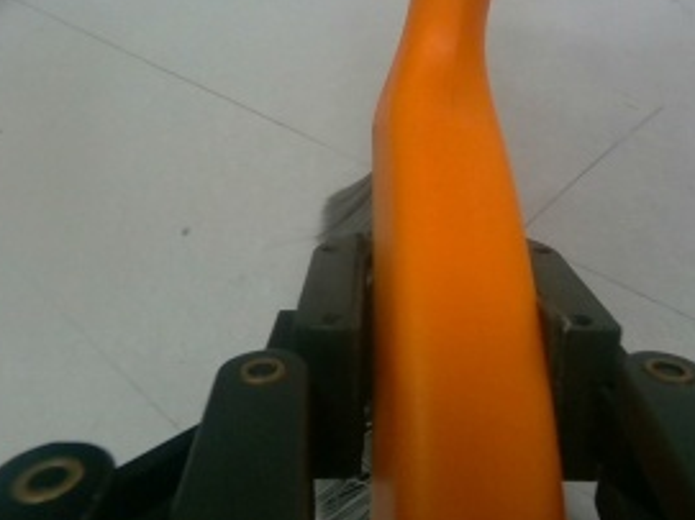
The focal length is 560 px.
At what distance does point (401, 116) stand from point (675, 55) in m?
0.10

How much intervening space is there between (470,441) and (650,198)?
96mm

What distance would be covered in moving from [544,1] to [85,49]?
194mm

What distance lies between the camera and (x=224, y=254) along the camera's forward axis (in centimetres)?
17.5

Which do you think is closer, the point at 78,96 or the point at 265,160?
the point at 265,160

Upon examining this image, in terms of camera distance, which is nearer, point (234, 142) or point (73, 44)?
point (234, 142)

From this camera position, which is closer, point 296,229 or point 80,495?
point 80,495

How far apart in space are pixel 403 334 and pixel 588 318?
0.03 meters

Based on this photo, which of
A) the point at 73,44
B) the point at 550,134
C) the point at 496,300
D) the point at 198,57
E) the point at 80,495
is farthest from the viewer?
the point at 73,44

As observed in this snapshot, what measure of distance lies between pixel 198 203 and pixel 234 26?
80mm

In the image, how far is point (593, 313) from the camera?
0.248 feet

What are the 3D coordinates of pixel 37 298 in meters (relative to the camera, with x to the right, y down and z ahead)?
(-0.105, 0.013, 0.196)

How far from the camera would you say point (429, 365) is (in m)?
0.07

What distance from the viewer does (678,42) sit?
0.15 meters

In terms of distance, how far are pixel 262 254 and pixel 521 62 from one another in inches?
3.82

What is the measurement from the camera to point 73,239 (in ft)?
0.66

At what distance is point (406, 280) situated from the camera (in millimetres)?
83

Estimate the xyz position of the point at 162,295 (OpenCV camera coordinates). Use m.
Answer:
(-0.057, 0.011, 0.177)

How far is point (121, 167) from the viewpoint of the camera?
0.683ft

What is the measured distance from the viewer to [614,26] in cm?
15.7

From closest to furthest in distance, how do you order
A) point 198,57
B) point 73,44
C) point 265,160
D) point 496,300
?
point 496,300
point 265,160
point 198,57
point 73,44

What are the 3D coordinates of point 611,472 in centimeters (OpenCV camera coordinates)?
(3.4, 2.7, 7.0)

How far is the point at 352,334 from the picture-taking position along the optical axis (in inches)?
2.96
